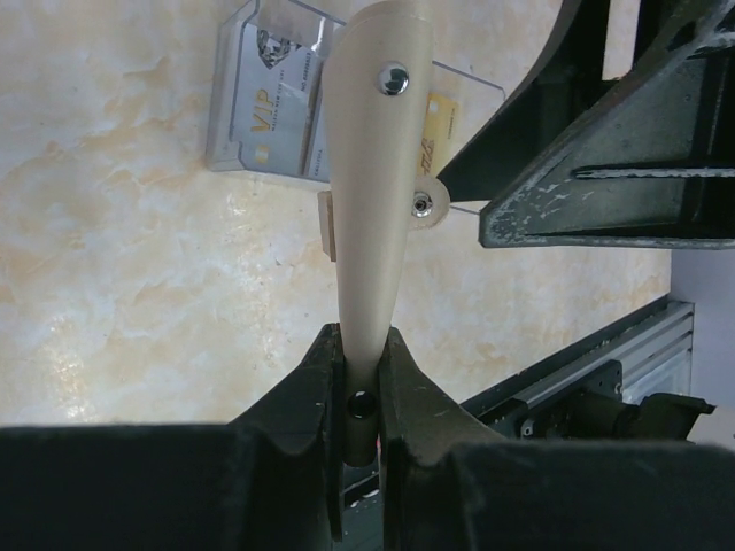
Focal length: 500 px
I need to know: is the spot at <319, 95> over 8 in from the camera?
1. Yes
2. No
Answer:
1
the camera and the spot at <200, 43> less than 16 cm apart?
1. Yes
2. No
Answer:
2
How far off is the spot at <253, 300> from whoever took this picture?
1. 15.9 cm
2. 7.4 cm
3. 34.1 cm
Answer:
3
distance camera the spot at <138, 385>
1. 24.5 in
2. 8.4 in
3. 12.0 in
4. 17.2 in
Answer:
3
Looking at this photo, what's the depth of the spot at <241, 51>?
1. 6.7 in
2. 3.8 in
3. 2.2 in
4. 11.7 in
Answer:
4
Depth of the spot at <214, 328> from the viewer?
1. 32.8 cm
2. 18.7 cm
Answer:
1
